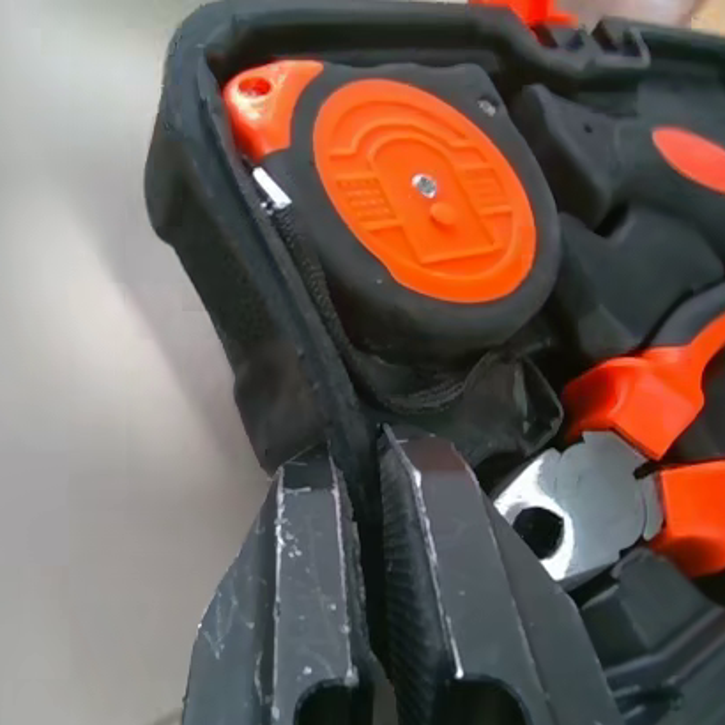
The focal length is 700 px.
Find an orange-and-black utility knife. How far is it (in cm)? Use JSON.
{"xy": [580, 503], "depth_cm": 9.6}
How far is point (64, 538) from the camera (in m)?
0.120
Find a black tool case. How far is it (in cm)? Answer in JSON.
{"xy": [642, 708], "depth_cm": 9.1}
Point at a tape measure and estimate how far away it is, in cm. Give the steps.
Pixel: (419, 193)
Opposite edges: (335, 64), (499, 342)
Span in pixels = √((499 − 335)² + (342 − 64)²) = 323 px
True span ≈ 4.7 cm
Depth = focal length × true span / span in pixels = 700 × 4.7 / 323 = 10.2 cm
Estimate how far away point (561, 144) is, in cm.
14.1
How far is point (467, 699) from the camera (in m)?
0.054
